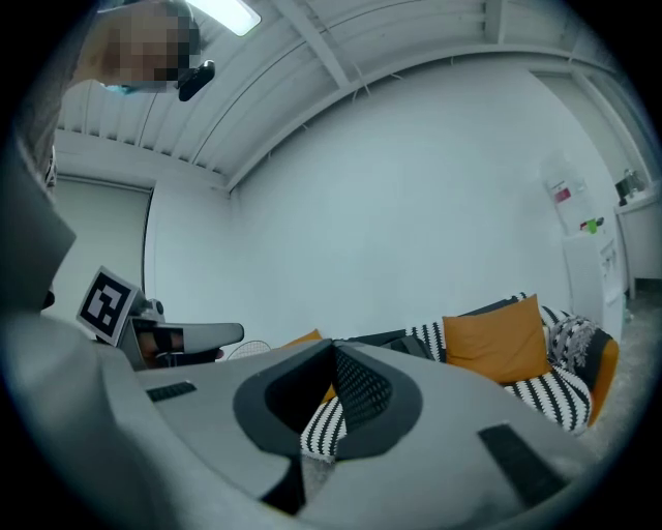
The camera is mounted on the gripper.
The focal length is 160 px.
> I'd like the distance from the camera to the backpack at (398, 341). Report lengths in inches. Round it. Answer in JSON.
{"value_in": 33}
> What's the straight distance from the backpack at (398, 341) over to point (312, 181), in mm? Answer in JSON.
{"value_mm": 1435}
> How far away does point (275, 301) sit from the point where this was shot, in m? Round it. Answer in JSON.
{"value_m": 1.47}
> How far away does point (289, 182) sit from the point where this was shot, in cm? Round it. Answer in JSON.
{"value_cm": 148}
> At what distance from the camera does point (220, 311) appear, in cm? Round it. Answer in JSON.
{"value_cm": 141}
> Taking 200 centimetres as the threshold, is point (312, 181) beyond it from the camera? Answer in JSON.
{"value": false}
